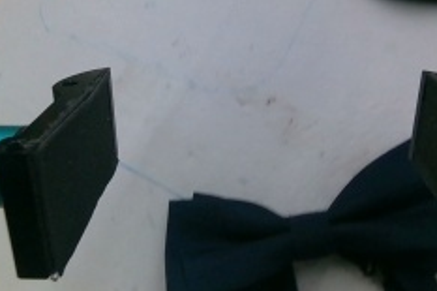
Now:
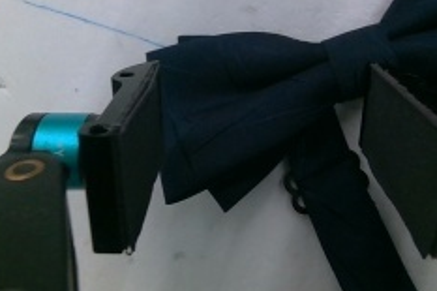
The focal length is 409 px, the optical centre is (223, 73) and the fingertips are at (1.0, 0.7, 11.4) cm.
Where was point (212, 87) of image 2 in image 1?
[210, 234]
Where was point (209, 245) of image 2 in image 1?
out of view
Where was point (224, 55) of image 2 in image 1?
[222, 212]
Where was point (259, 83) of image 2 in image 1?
[242, 237]
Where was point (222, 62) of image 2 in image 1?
[220, 218]
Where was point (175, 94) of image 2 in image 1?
[186, 235]
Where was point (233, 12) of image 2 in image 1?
[232, 181]
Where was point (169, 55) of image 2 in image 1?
[185, 206]
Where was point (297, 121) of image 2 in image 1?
[263, 269]
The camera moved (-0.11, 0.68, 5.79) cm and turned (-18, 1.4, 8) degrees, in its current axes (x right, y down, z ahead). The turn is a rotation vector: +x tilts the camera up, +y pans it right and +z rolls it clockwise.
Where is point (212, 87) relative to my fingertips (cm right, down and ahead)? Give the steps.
In image 1: (210, 234)
Lens distortion: small, but the shift is too small to rely on once the turn is undone
Estimated depth: about 10.6 cm
Right of the camera = (x - centre x) * depth / focal length = (212 - 223) * 10.6 / 409 = -0.3 cm
Down from the camera = (y - centre y) * depth / focal length = (87 - 73) * 10.6 / 409 = 0.4 cm
Offset = (right, down, depth) - fingertips = (-0.3, 0.4, 10.6) - (1.0, 0.7, 11.4) = (-1.3, -0.3, -0.8) cm
Between the fingers? yes
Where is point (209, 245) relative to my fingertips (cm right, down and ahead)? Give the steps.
In image 1: out of view, so can't triangulate
Estimated depth: about 12.8 cm
Right of the camera = (x - centre x) * depth / focal length = (209 - 223) * 12.8 / 409 = -0.4 cm
Down from the camera = (y - centre y) * depth / focal length = (245 - 73) * 12.8 / 409 = 5.4 cm
Offset = (right, down, depth) - fingertips = (-0.4, 5.4, 12.8) - (1.0, 0.7, 11.4) = (-1.4, 4.7, 1.4) cm
Between the fingers? no
